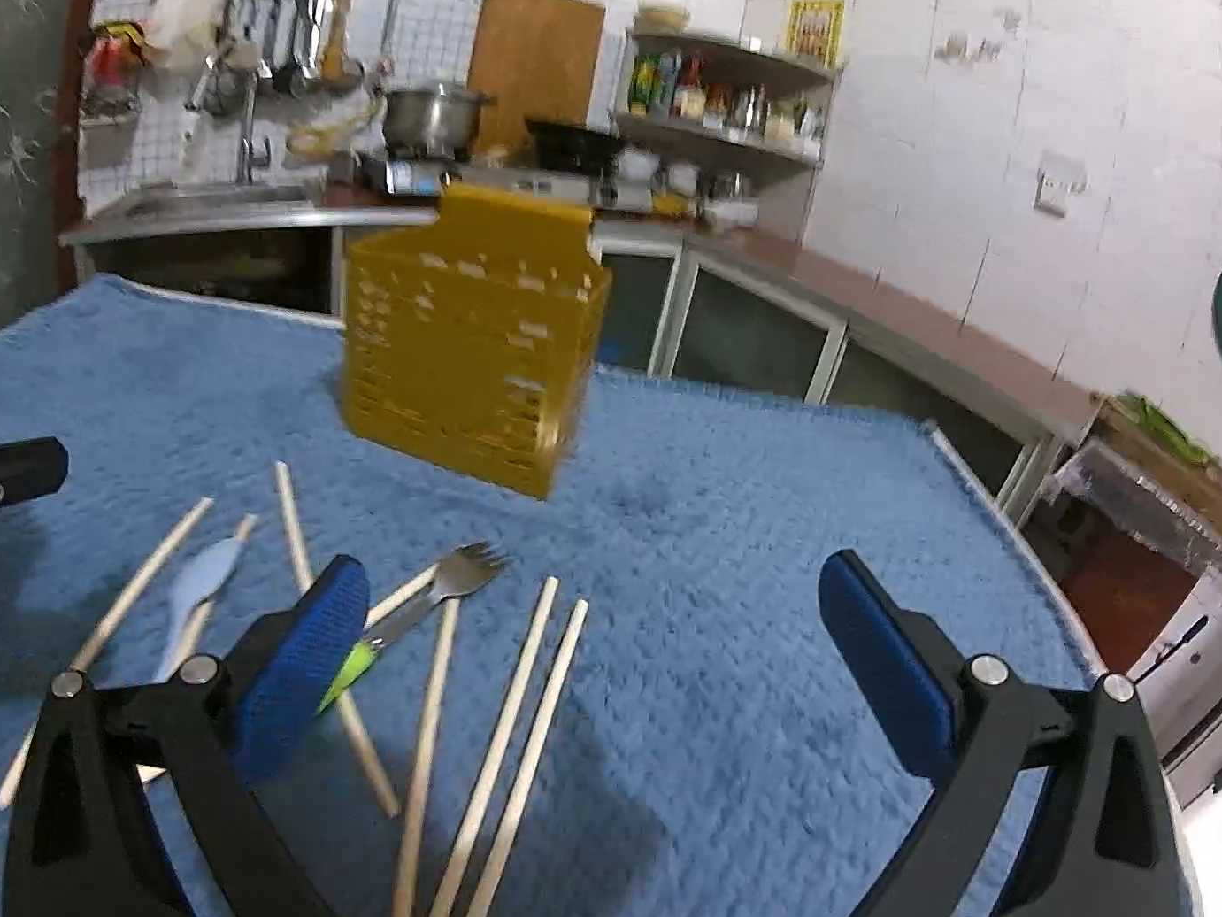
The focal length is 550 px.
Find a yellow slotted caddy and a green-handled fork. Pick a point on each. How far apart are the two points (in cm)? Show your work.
Yellow slotted caddy: at (469, 354), depth ≈ 30.4 cm
Green-handled fork: at (462, 574), depth ≈ 25.0 cm
Gap across the image ≈ 11.1 cm
Depth gap = 30.4 − 25.0 = 5.4 cm
Distance = √(gap across the image² + depth gap²) = √(11.1² + 5.4²) = 12.3 cm
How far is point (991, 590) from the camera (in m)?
0.312
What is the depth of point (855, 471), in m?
0.438
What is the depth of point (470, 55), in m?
1.405
